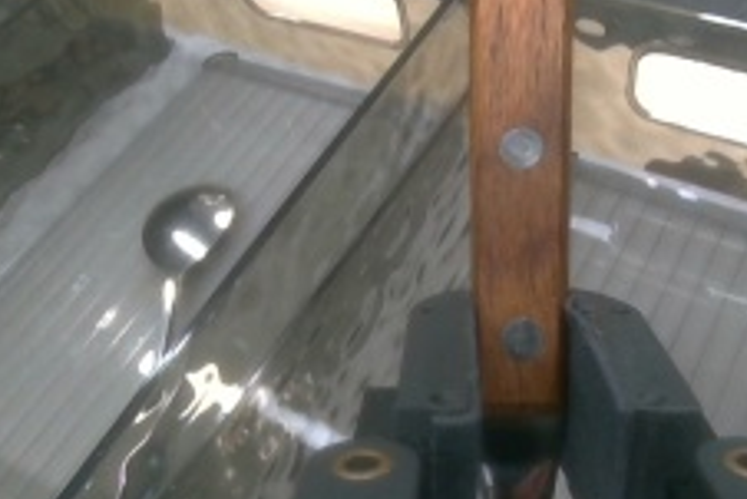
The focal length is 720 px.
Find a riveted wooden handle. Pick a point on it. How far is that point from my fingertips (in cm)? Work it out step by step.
Where the fingertips would meet: at (511, 343), depth ≈ 11.2 cm
Riveted wooden handle: at (527, 110), depth ≈ 8.8 cm
Forward = object depth - fingertip depth = 8.8 - 11.2 = -2.4 cm
Right of the fingertips ≈ 0.0 cm
Down from the fingertips ≈ -3.0 cm
Total distance = sqrt(forward^2 + right^2 + down^2) = sqrt((-2.4)^2 + 0.0^2 + (-3.0)^2) = 3.8 cm
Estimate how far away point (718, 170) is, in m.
0.274
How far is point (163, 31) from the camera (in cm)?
34.2
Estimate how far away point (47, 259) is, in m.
0.299
